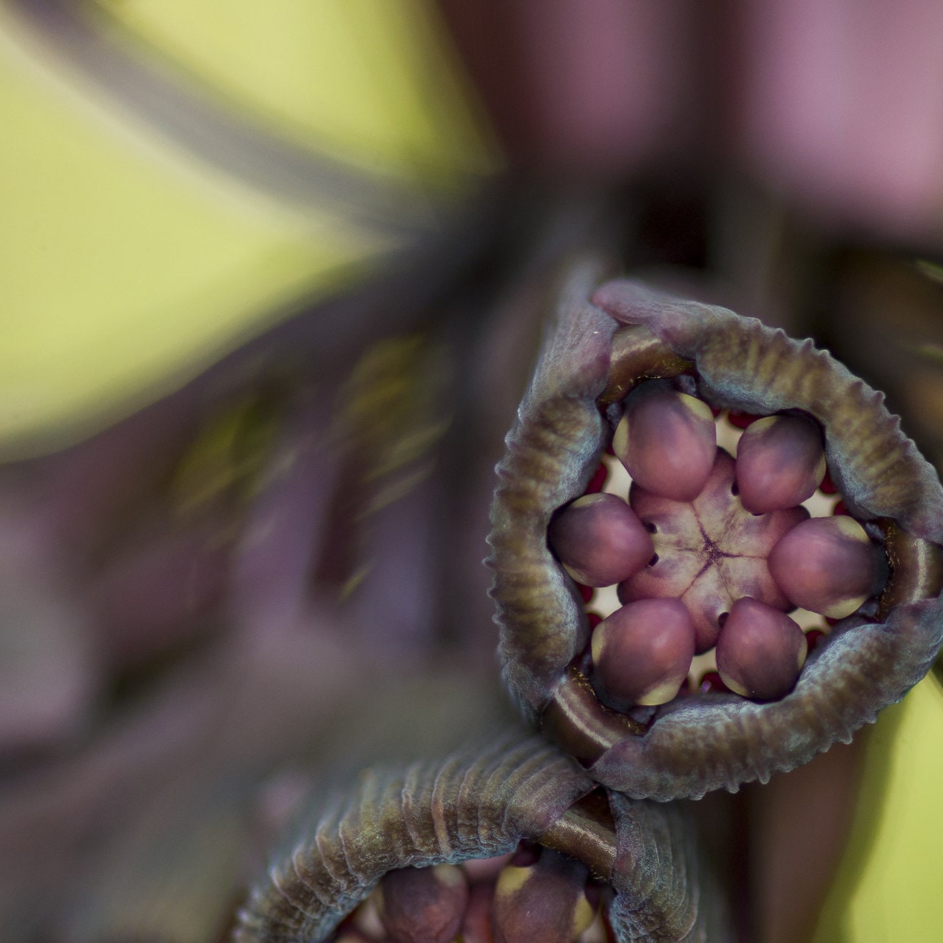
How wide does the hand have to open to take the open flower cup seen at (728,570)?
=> 2.3 cm
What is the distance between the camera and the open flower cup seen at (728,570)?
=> 9.2 cm
